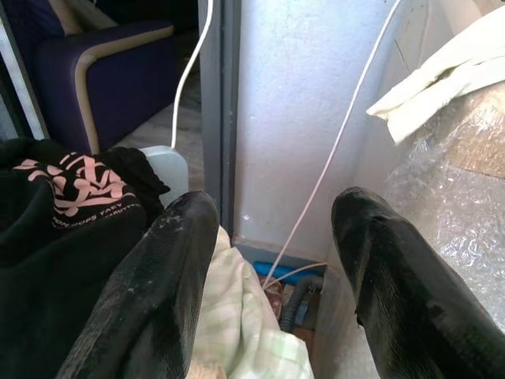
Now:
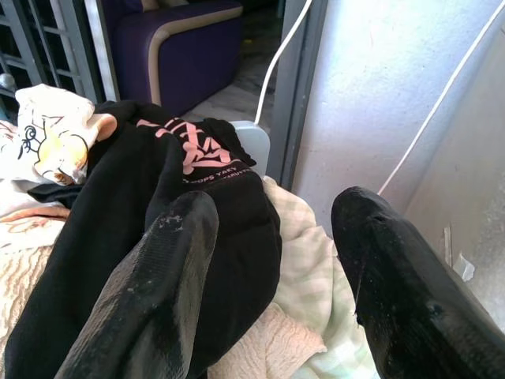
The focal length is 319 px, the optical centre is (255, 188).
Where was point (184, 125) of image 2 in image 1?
[81, 159]
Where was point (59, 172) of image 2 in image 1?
out of view
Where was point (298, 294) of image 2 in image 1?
[204, 325]
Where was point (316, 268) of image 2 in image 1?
[225, 294]
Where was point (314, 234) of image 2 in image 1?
[226, 257]
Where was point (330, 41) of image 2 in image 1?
[249, 57]
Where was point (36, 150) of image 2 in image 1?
out of view
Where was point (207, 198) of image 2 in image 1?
on the gripper
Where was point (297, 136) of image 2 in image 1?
[231, 152]
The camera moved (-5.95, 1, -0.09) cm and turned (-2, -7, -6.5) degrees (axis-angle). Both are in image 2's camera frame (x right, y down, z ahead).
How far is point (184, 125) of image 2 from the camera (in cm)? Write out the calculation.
Match in image 1: (81, 159)
Lens distortion: small
Corrected for the turn = (81, 159) rotated by (2, 7, 6.5) degrees = (133, 133)
Shift in x = 133 - 184 = -51 px
Pixels from centre = 133 - 255 = -122 px
Depth = (focal length · move right - pixels from centre · move ahead) / shift = (319 · (-5.95) - (-122) · (-0.09)) / (-51) = (-1898.05 - 10.98) / (-51) = -1909.03 / (-51) = 37.4 cm
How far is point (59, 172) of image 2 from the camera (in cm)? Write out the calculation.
Match in image 1: out of view, so can't triangulate
Estimated depth ≈ 20.5 cm
